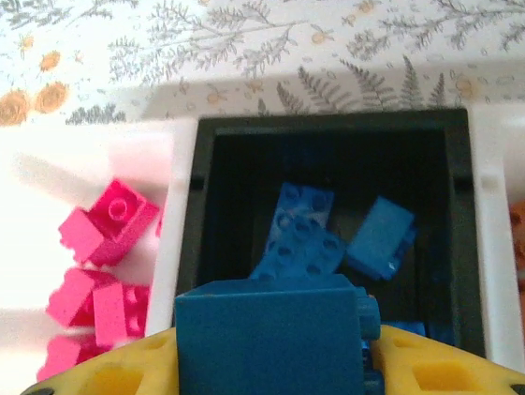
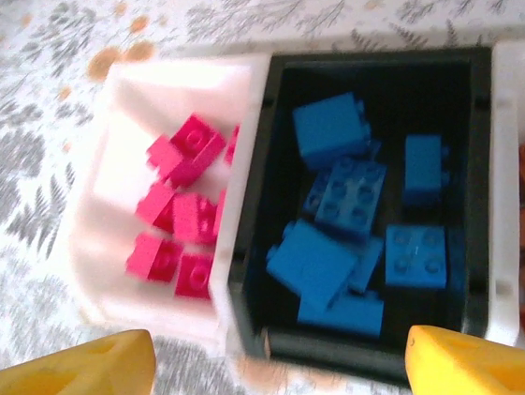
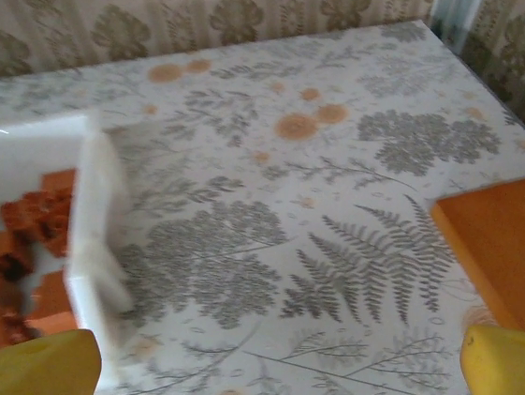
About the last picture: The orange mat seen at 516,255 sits 24.0 cm from the camera.
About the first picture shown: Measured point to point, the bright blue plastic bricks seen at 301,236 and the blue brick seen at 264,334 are 11.1 cm apart.
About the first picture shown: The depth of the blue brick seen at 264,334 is 7.3 cm.
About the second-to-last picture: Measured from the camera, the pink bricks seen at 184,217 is 26.1 cm away.
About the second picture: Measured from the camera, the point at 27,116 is 39.9 cm away.
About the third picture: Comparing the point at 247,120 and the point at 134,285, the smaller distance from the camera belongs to the point at 134,285.
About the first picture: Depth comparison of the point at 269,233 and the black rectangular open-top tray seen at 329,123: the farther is the point at 269,233.
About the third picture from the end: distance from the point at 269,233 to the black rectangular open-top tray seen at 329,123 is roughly 7.6 cm
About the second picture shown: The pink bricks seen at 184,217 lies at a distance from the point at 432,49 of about 18.7 cm.
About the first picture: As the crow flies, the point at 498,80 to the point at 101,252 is 27.4 cm.
